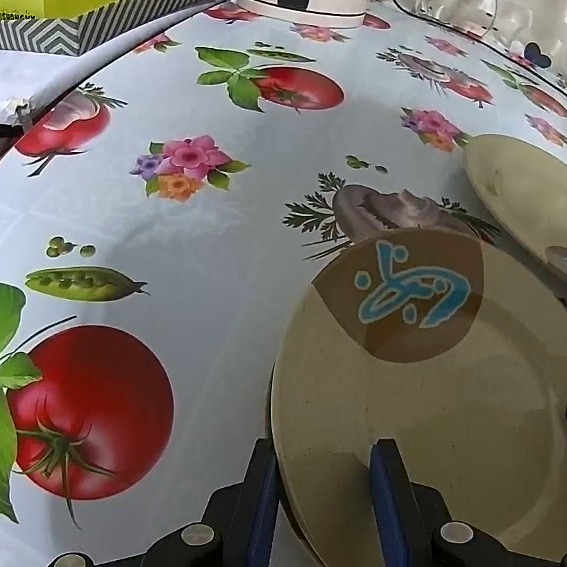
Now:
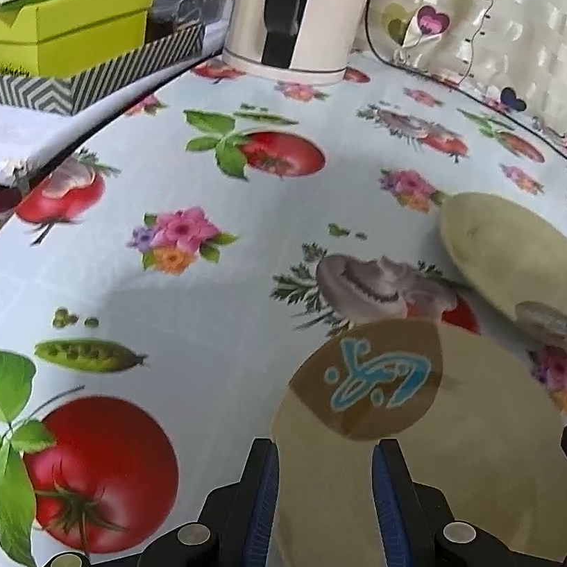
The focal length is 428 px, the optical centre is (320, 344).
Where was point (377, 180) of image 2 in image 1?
[398, 117]
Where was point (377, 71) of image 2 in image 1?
[397, 20]
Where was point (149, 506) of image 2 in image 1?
[139, 446]
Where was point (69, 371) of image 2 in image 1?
[61, 300]
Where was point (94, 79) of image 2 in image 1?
[102, 19]
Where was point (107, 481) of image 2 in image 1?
[94, 418]
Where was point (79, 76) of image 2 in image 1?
[86, 16]
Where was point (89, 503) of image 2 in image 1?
[73, 443]
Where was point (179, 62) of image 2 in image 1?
[192, 6]
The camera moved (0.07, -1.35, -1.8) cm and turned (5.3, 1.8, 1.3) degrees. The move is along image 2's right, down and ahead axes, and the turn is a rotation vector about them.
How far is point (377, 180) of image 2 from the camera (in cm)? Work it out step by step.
Same point in image 1: (398, 117)
Lens distortion: too large to triangulate
Depth by eye: about 30.6 cm
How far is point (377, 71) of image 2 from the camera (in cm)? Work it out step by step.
Same point in image 1: (397, 20)
Lens distortion: too large to triangulate
Depth by eye: about 48.8 cm
